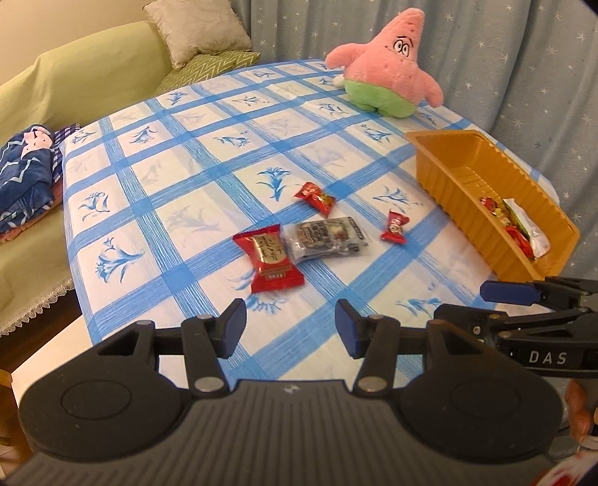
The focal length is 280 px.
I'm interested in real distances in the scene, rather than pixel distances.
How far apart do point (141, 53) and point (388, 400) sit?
1.458 metres

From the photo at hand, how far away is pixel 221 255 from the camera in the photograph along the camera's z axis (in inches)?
11.02

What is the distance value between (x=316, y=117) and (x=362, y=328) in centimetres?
46.5

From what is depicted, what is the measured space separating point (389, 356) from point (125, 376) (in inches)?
2.84

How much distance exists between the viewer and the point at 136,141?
40.7cm

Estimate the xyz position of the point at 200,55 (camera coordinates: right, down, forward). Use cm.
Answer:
(-40.2, -80.9, 100.4)

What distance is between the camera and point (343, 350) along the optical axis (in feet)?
0.739

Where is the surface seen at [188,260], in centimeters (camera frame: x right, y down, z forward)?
(-10.4, 2.4, 27.2)

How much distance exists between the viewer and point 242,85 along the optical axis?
0.569m

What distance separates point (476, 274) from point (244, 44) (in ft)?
4.538

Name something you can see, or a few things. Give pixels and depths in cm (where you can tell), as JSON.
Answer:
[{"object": "orange plastic tray", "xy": [441, 164], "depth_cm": 30.6}, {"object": "pink star-shaped plush toy", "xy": [388, 63], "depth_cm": 42.4}, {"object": "large red snack packet", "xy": [268, 260], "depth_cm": 24.6}, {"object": "green-covered sofa", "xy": [74, 82], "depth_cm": 80.0}, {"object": "folded blue blanket", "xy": [25, 168]}, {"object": "clear grey packet", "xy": [326, 237]}]

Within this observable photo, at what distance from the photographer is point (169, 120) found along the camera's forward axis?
45.4 cm

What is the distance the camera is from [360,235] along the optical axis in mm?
286

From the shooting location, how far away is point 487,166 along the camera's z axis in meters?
0.400

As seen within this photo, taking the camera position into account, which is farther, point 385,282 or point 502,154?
point 502,154

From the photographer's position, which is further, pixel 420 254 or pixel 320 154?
pixel 320 154

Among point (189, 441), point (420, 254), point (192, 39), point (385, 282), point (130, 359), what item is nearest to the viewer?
point (189, 441)

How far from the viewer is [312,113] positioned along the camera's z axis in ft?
1.627
